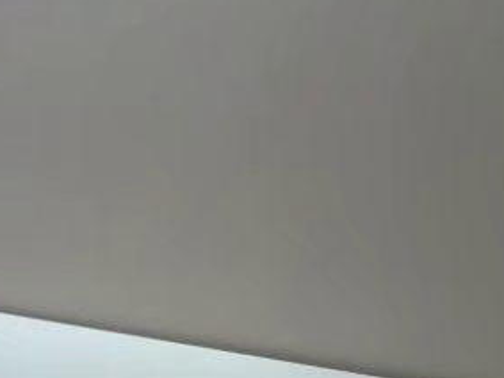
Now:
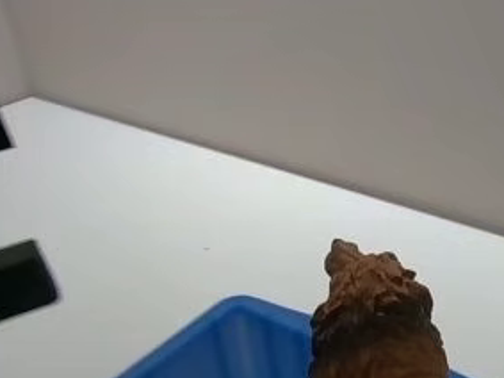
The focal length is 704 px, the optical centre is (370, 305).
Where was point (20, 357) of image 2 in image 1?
out of view
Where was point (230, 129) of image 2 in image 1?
out of view
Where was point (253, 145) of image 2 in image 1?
[16, 299]
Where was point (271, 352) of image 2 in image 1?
out of view
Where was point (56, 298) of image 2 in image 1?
out of view
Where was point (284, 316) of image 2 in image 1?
out of view
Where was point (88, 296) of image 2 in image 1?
out of view
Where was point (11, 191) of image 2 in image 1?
out of view
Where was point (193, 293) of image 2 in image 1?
out of view
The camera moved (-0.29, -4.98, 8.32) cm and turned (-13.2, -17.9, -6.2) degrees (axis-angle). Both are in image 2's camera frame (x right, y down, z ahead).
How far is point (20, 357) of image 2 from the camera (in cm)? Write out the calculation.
Same point in image 1: out of view, so can't triangulate
Depth ≈ 46.1 cm
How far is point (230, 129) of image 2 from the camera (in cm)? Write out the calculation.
Same point in image 1: out of view, so can't triangulate
Depth ≈ 69.2 cm
